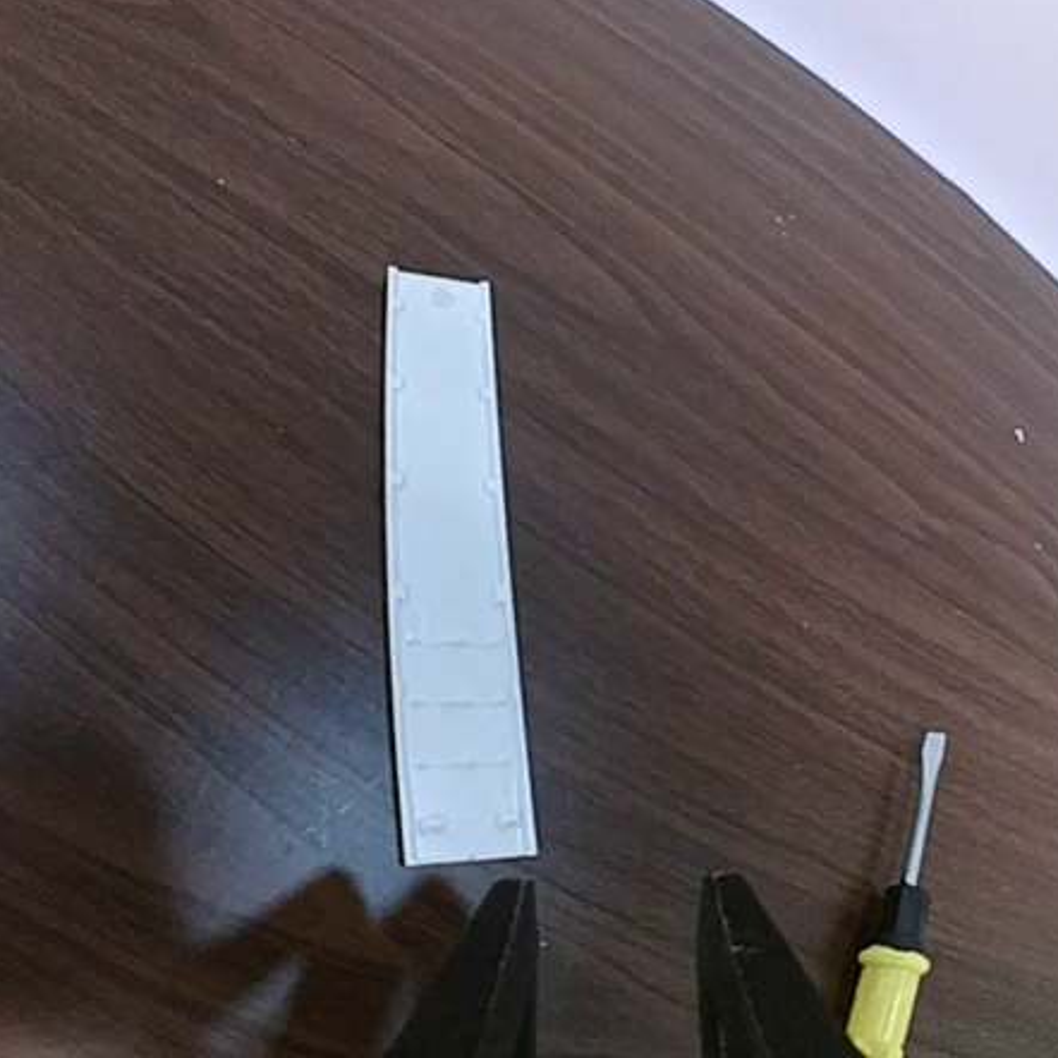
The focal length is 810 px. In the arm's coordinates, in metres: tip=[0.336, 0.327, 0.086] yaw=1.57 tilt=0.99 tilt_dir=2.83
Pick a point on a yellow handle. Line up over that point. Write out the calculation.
Yellow handle: at (889, 973)
Going straight down, the gripper lands at: (468, 902)
Gap right in the image ≈ 0.105 m
Gap up in the image ≈ -0.025 m
Image right, in the arm's axes = (cos(yaw), sin(yaw)) = (cos(1.57), sin(1.57)) = (0.001, 1.000)
Image up, in the arm's axes = (-sin(yaw), cos(yaw)) = (-1.000, 0.001)
Move = gap right · image right + gap up · image up = 0.105 · (0.001, 1.000) + (-0.025) · (-1.000, 0.001) = (0.025, 0.105) m
Target = tip + move = (0.336, 0.327) + (0.025, 0.105) = (0.361, 0.432) m
Length of the move = √(0.025² + 0.105²) = 0.108 m
Lined up already (within 0.02 m)? 0.108 ≥ 0.02, so no
